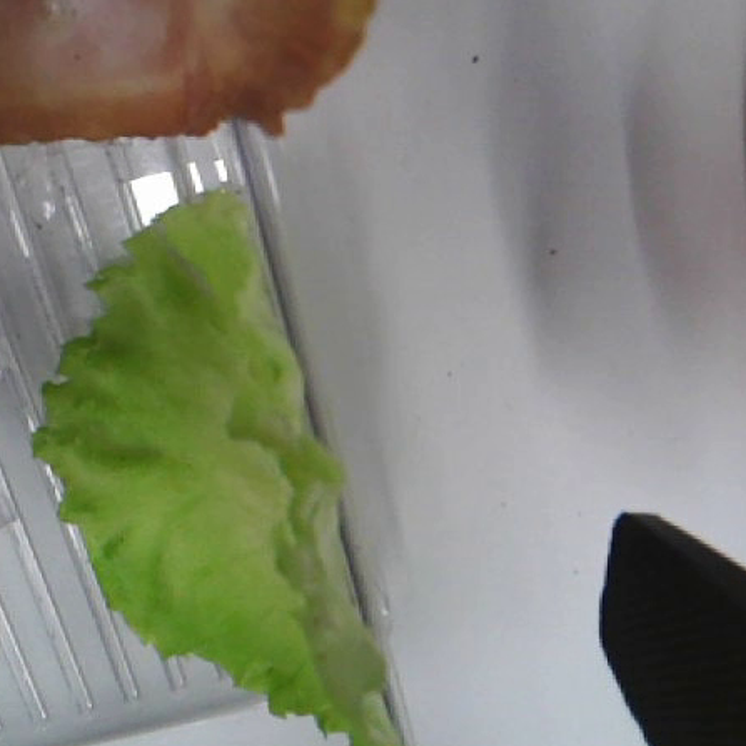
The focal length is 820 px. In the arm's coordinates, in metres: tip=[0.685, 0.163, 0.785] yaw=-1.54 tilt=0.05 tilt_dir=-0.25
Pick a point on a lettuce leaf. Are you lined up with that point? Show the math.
Lettuce leaf: pixel (211, 499)
Spot straight below the gripper: (288, 431)
Error right in the picture ≈ -0.015 m
Error up in the picture ≈ -0.011 m
Picture right, in the arm's axes = (cos(yaw), sin(yaw)) = (cos(-1.54), sin(-1.54)) = (0.031, -1.000)
Picture up, in the arm's axes = (-sin(yaw), cos(yaw)) = (1.000, 0.031)
Move = error right · picture right + error up · picture up = -0.015 · (0.031, -1.000) + (-0.011) · (1.000, 0.031) = (-0.011, 0.015) m
Goal = tip + move = (0.685, 0.163) + (-0.011, 0.015) = (0.674, 0.178) m
Length of the move = √((-0.011)² + 0.015²) = 0.019 m
Lined up (within 0.02 m)? 0.019 < 0.02, so yes
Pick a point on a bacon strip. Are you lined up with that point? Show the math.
Bacon strip: pixel (117, 62)
Spot straight below the gripper: (288, 431)
Error right in the picture ≈ -0.031 m
Error up in the picture ≈ 0.072 m
Picture right, in the arm's axes = (cos(yaw), sin(yaw)) = (cos(-1.54), sin(-1.54)) = (0.031, -1.000)
Picture up, in the arm's axes = (-sin(yaw), cos(yaw)) = (1.000, 0.031)
Move = error right · picture right + error up · picture up = -0.031 · (0.031, -1.000) + 0.072 · (1.000, 0.031) = (0.071, 0.033) m
Goal = tip + move = (0.685, 0.163) + (0.071, 0.033) = (0.756, 0.196) m
Length of the move = √(0.071² + 0.033²) = 0.078 m
Lined up (within 0.02 m)? 0.078 ≥ 0.02, so no
